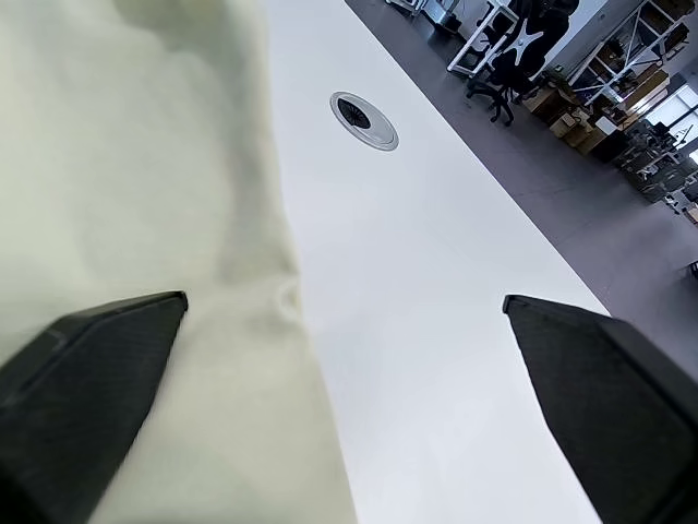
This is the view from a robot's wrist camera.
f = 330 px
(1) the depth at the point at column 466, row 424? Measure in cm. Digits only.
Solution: 14.2
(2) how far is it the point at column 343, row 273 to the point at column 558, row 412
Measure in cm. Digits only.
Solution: 9.7
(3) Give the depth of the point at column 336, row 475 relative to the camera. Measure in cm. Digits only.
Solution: 10.2
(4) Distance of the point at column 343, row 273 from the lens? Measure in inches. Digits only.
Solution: 5.9
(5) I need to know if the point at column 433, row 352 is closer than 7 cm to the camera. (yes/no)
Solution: No.
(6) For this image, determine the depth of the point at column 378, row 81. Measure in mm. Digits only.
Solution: 306
